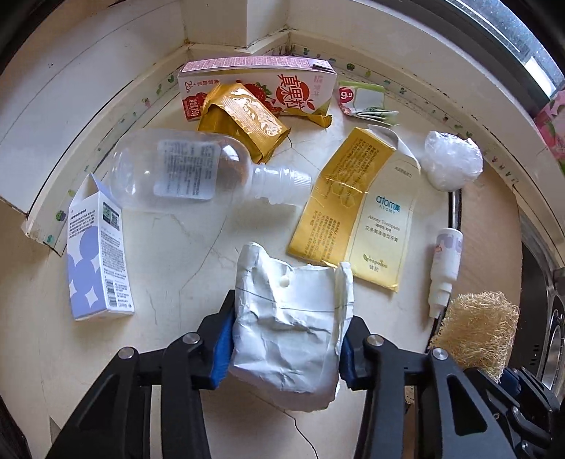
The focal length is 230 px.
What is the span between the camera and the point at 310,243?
0.485 ft

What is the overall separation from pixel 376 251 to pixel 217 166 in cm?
12.1

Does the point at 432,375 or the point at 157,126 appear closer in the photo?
the point at 432,375

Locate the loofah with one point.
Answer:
(475,333)

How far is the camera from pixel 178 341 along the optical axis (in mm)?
68

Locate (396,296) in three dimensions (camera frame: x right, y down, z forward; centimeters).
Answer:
(8.2, 4.8, 14.3)

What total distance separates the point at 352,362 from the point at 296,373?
0.022m

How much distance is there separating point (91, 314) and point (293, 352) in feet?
0.377

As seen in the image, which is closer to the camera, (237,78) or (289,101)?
(237,78)

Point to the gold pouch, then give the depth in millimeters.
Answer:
(244,120), 142 millimeters

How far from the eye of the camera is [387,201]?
16.1 cm

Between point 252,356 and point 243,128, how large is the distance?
13.4 cm

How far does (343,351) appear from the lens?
7.4 cm

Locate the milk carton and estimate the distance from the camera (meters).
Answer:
[259,83], 0.156 meters

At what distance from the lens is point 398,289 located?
0.145m

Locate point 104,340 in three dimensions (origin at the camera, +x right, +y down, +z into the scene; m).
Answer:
(-0.128, 0.077, 0.109)

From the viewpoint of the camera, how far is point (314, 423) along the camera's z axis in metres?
0.106

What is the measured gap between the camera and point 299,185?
15.1 cm

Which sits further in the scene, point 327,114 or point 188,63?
point 327,114

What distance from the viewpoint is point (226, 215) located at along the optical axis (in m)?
0.152
